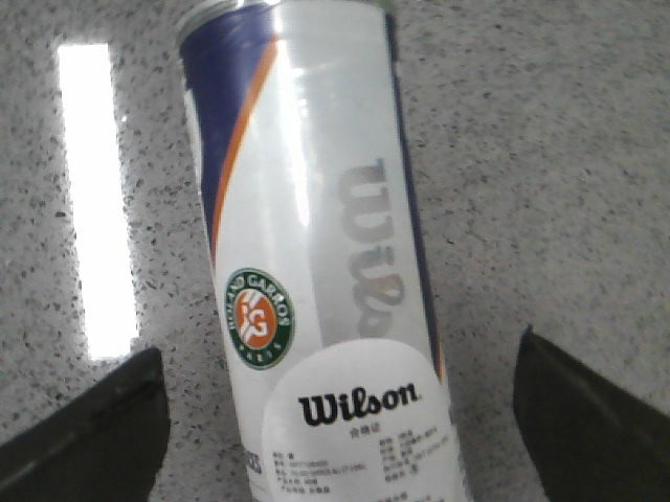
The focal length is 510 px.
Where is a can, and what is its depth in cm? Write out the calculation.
Pixel: (333, 355)
Edges: (213, 270), (418, 238)
Size in pixels = sqrt((418 - 213)^2 + (270 - 238)^2) = 207 px
True size ≈ 6.5 cm
Distance from the camera = focal length * true size / size in pixels = 510 * 6.5 / 207 = 16.0 cm
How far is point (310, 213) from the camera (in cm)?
14.6
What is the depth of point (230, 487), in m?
0.21
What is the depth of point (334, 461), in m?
0.15
